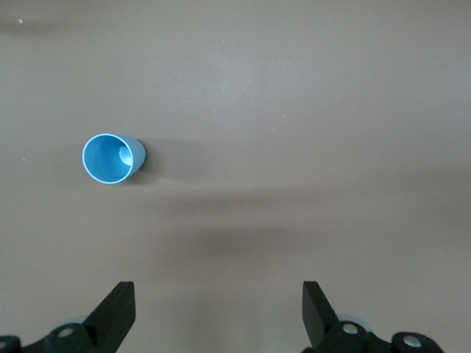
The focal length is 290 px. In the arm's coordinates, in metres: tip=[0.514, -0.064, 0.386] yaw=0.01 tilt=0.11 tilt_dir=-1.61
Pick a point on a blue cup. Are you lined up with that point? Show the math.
Blue cup: at (112, 157)
Where the gripper would land: (233, 170)
Gap right in the picture ≈ -0.218 m
Gap up in the picture ≈ 0.034 m
Picture right, in the arm's axes = (cos(yaw), sin(yaw)) = (cos(0.01), sin(0.01)) = (1.000, 0.010)
Picture up, in the arm's axes = (-sin(yaw), cos(yaw)) = (-0.010, 1.000)
Move = gap right × picture right + gap up × picture up = -0.218 × (1.000, 0.010) + 0.034 × (-0.010, 1.000) = (-0.218, 0.032) m
Target = tip + move = (0.514, -0.064) + (-0.218, 0.032) = (0.296, -0.032) m
Length of the move = √((-0.218)² + 0.032²) = 0.220 m
Lined up (within 0.02 m)? 0.220 ≥ 0.02, so no
